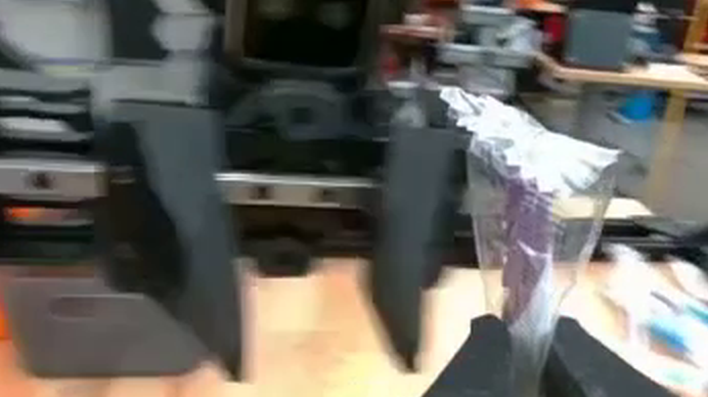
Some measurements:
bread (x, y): Not visible
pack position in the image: (520, 316)
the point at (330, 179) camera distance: 8.7 in
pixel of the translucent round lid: Not in this picture
